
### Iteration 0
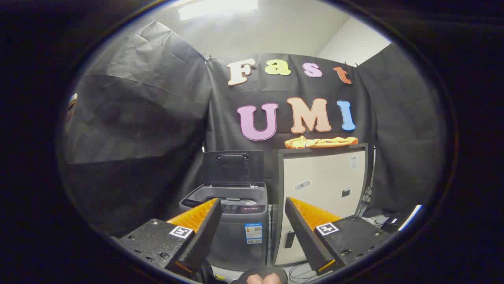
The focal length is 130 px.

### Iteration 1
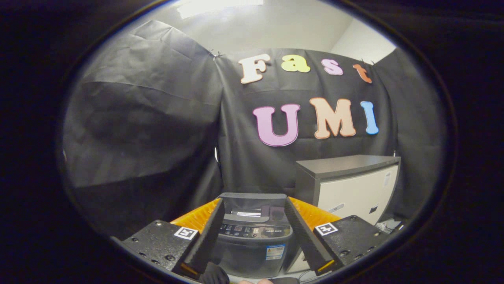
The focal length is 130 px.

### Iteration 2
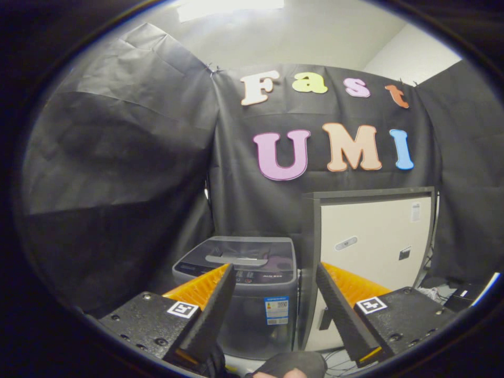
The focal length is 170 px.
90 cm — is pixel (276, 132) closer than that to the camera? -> yes
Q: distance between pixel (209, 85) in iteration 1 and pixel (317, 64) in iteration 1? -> around 41.9 cm
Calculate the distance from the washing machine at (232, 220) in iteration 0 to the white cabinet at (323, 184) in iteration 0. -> around 32.8 cm
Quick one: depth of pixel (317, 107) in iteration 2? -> around 39.1 cm
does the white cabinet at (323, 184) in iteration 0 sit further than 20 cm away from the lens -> yes
